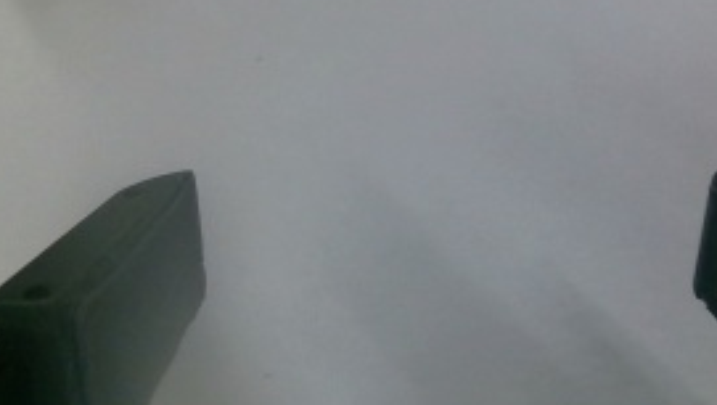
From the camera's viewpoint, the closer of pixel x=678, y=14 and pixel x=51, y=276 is pixel x=51, y=276.
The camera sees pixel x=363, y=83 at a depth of 18 centimeters.
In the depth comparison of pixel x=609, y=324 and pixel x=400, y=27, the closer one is pixel x=609, y=324.
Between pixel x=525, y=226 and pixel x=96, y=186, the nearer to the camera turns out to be pixel x=525, y=226.
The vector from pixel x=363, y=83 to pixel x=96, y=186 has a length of 8 centimeters.
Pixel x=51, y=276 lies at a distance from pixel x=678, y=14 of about 18 centimeters.
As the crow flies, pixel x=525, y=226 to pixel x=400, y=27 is 8 centimeters.
